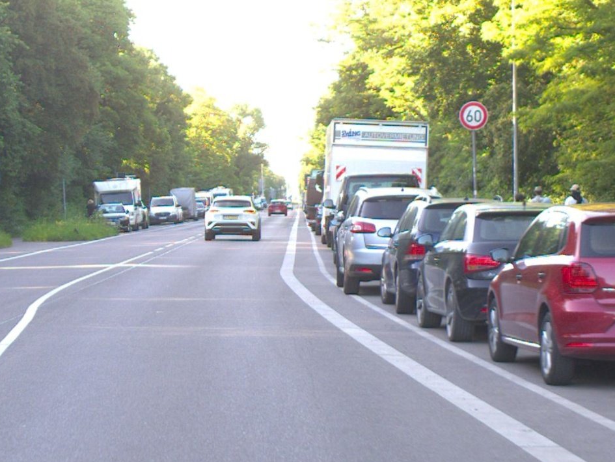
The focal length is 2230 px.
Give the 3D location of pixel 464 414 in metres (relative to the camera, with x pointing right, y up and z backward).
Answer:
(1.08, -1.26, -15.51)

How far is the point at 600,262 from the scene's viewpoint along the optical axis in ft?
56.9

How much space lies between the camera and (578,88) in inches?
2680

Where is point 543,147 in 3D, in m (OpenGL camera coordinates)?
(7.57, 2.67, -72.15)

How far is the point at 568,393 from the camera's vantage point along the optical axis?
17.3 m

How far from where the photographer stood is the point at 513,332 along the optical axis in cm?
2046

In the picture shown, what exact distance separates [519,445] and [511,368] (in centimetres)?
575

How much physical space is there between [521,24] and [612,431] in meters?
55.1

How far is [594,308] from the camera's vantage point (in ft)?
57.0

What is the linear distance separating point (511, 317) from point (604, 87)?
4077 cm

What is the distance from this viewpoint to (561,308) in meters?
18.0

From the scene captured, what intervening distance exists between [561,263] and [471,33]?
2237 inches

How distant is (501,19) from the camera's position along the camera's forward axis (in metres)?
73.6

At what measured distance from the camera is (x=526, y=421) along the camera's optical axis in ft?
49.3

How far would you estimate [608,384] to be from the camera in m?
17.9

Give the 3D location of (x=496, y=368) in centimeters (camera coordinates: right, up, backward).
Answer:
(163, -118, -1939)
